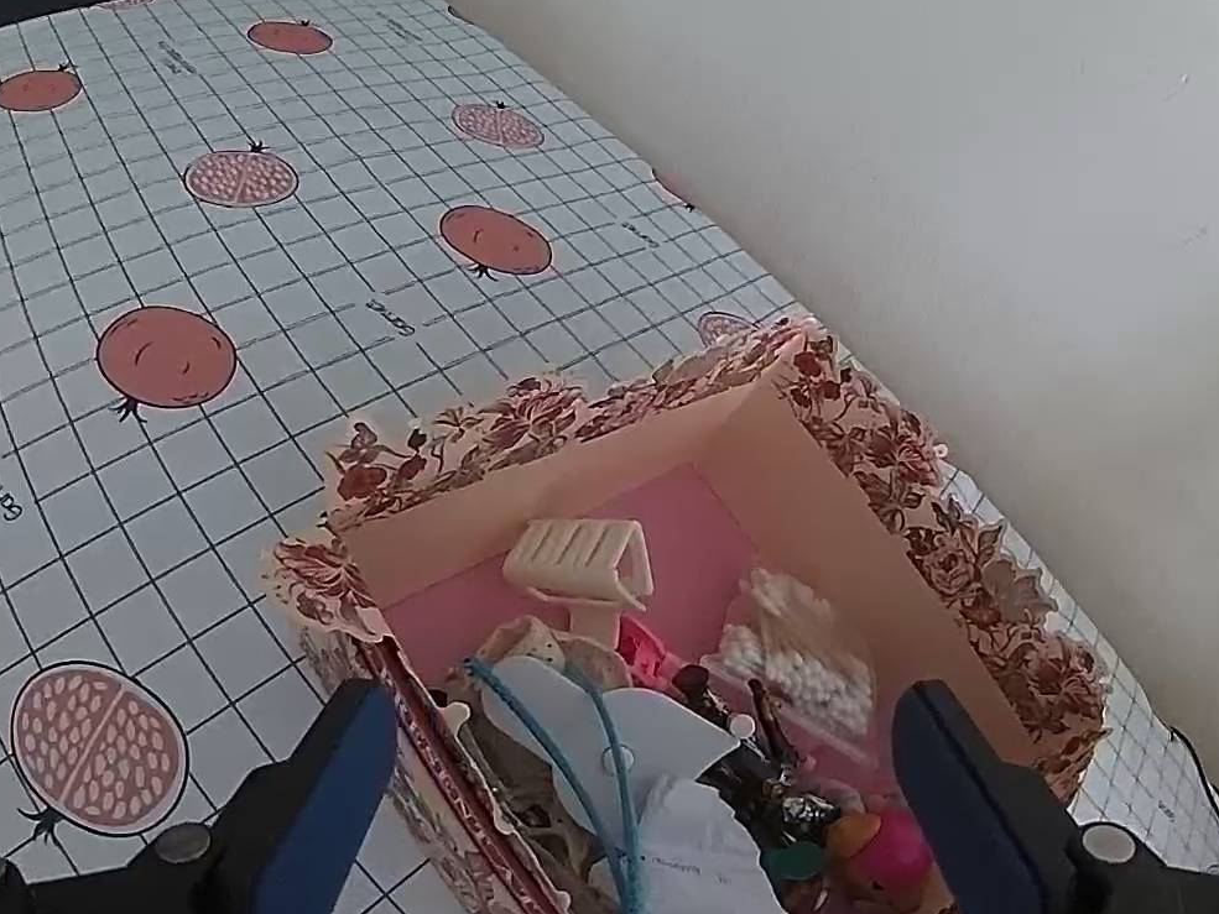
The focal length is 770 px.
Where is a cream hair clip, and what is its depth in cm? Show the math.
Position in the image: (581, 562)
Edge pixels: (534, 521), (643, 608)
Span in pixels = √((643 - 534)² + (608 - 521)²) = 139 px
True span ≈ 5.9 cm
Distance = focal length · true span / span in pixels = 770 · 5.9 / 139 = 32.7 cm
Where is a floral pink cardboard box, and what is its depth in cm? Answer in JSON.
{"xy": [902, 431], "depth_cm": 32.0}
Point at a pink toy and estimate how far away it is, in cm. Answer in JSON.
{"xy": [886, 858], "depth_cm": 27.0}
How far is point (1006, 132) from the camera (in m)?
0.456
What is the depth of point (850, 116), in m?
0.520
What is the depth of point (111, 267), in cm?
31.6
